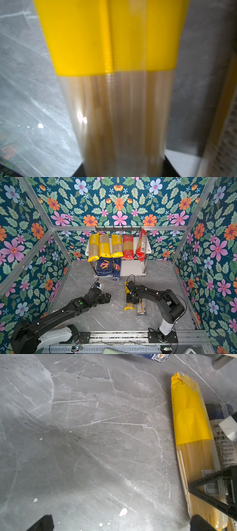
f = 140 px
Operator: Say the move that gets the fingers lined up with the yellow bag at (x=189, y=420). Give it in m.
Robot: 0.124 meters to the right and 0.007 meters up, roughly.
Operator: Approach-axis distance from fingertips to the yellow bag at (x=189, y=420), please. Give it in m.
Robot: 0.185 meters.
